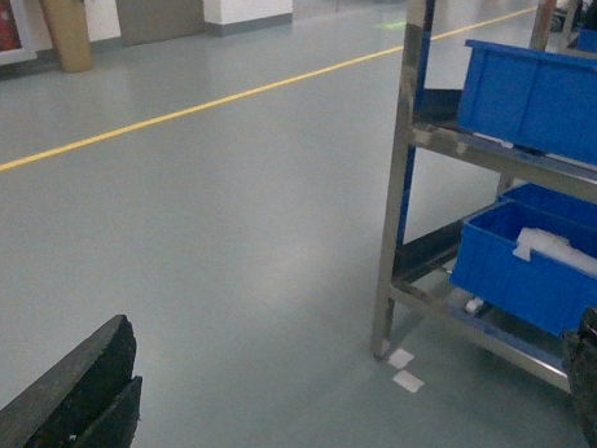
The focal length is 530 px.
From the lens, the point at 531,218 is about 142.6 centimeters away.
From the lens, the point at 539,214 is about 140.5 centimeters away.
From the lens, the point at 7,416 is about 7.5 centimeters away.
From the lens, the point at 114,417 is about 9.0 centimeters away.
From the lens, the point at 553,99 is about 92.2 centimeters away.
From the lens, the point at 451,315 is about 118.9 centimeters away.
